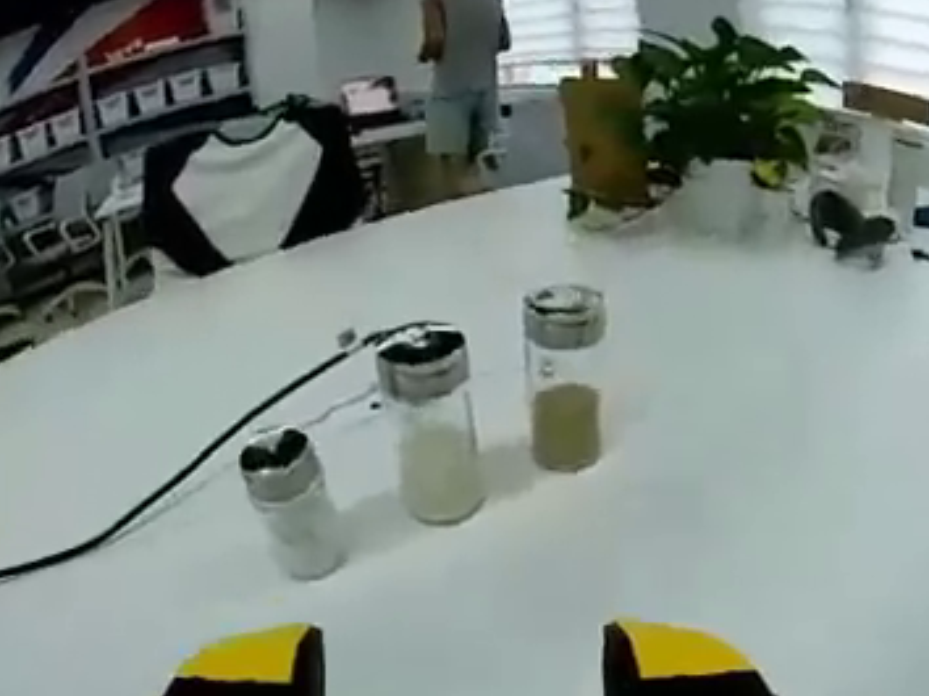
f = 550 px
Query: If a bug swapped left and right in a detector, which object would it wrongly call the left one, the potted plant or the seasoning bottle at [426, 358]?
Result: The potted plant
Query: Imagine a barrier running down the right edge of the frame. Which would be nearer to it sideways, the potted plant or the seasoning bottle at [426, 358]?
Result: The potted plant
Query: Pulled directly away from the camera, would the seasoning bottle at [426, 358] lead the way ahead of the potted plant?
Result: No
